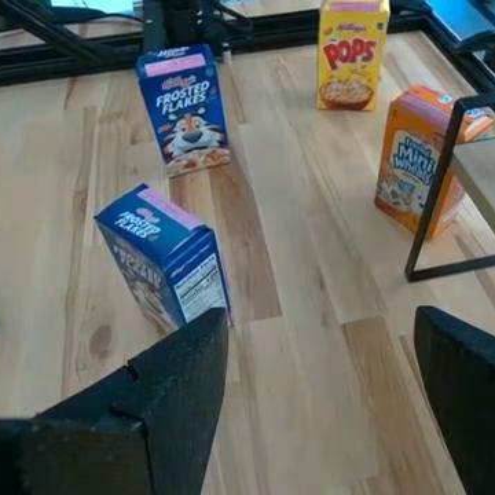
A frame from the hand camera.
TCP approach distance the orange box at (421, 157)	0.286 m
the orange box at (421, 157) side-to-side offset from the fingertips	0.104 m right
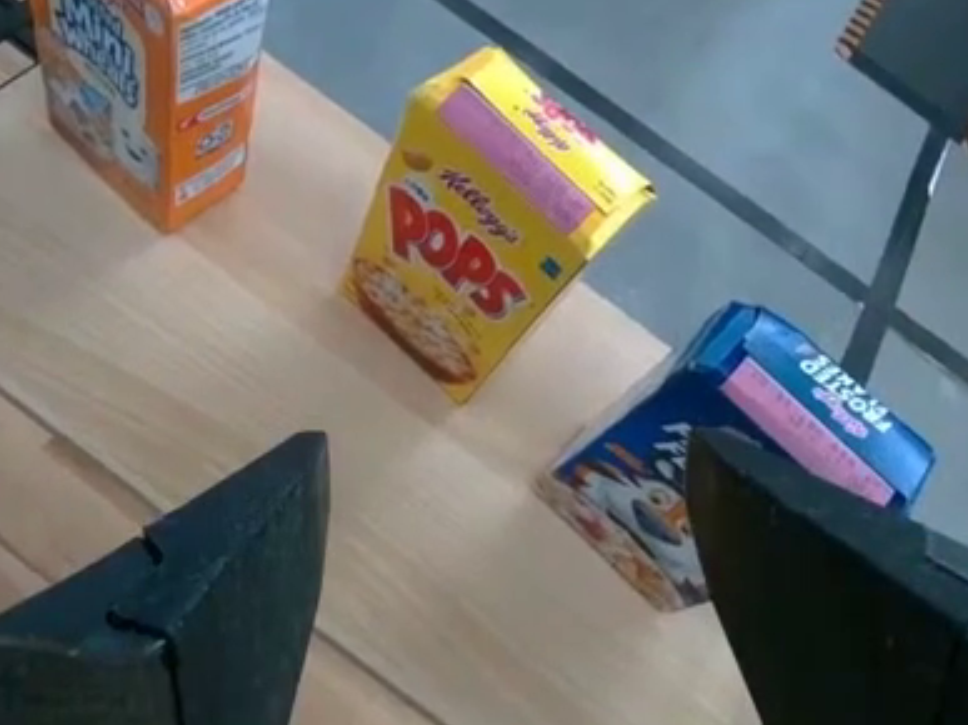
TCP approach distance the blue box at (651, 453)	0.136 m
the blue box at (651, 453) side-to-side offset from the fingertips	0.058 m right
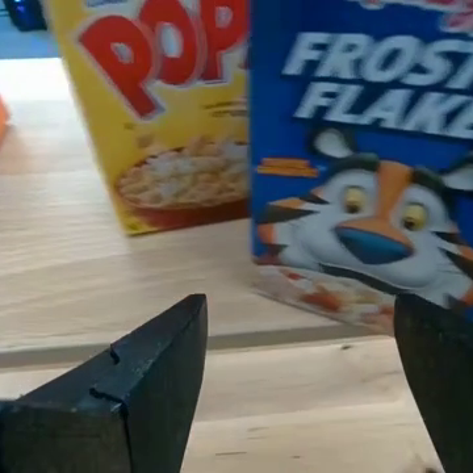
TCP approach distance the yellow box at (171, 107)	0.045 m
the yellow box at (171, 107) side-to-side offset from the fingertips	0.041 m left
